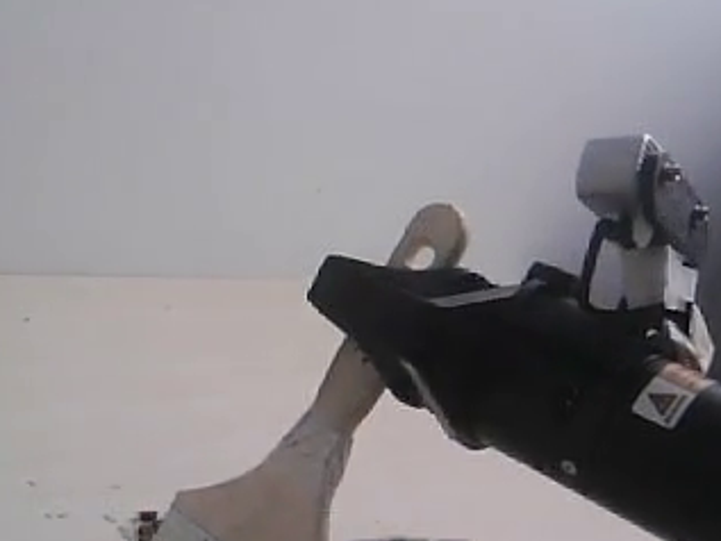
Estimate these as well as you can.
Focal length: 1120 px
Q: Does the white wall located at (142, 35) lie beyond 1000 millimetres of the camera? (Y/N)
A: N.
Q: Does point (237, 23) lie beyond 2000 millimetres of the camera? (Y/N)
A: N.
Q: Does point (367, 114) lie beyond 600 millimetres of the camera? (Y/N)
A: Y.
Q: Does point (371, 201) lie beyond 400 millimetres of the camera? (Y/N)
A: Y.
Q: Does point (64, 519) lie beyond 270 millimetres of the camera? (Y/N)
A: Y.
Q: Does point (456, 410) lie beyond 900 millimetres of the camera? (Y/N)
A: N.
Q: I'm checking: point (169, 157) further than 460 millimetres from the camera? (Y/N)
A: Y.
